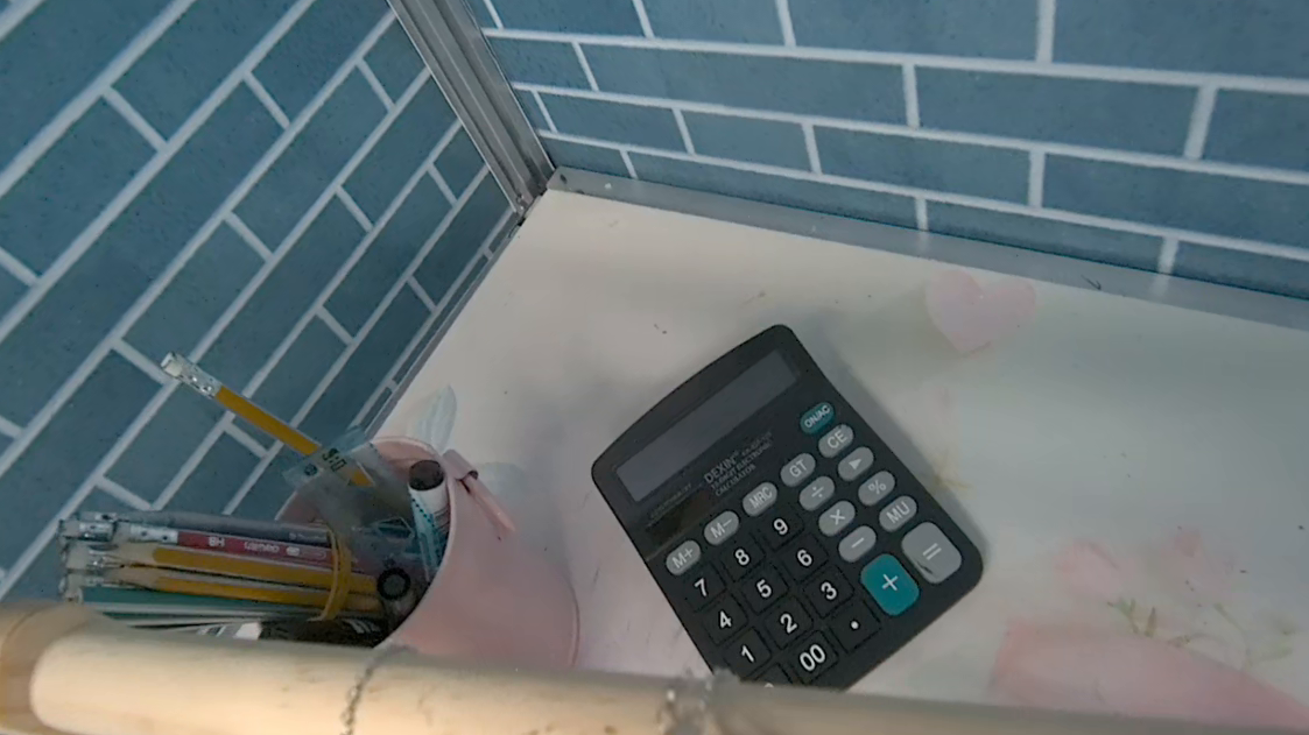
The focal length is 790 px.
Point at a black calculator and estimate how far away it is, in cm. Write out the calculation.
Position in the image: (807, 559)
Edge pixels: (675, 390), (883, 658)
Apparent size = sqrt((883 - 675)^2 + (658 - 390)^2) = 339 px
Actual size: about 14.5 cm
Distance from the camera = focal length * actual size / apparent size = 790 * 14.5 / 339 = 33.8 cm
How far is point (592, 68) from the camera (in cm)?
50.0
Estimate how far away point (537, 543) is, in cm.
42.0
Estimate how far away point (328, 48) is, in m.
0.475
